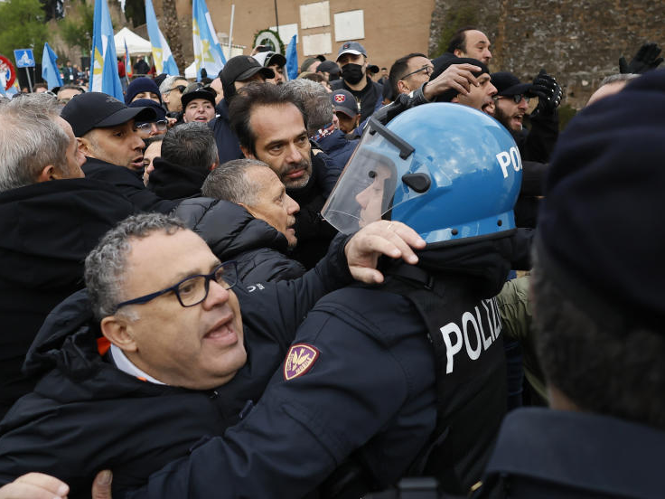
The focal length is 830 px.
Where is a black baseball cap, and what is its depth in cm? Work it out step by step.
Pixel: (101, 112)
Opposite edges: (60, 113), (155, 112)
Size in pixels = √((155 − 60)² + (113 − 112)²) = 95 px
True size ≈ 28.6 cm
Distance = focal length × true size ÷ size in pixels = 830 × 28.6 ÷ 95 = 249.9 cm
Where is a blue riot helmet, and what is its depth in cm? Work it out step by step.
Pixel: (431, 175)
Opposite edges: (335, 186), (519, 164)
Size in pixels = √((519 − 335)² + (186 − 164)²) = 185 px
True size ≈ 29.2 cm
Distance = focal length × true size ÷ size in pixels = 830 × 29.2 ÷ 185 = 131.0 cm
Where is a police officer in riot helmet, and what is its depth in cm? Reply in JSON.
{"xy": [373, 350], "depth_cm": 118.6}
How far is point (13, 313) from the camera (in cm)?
160.7
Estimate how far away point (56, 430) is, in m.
1.267
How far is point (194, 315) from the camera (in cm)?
134.6
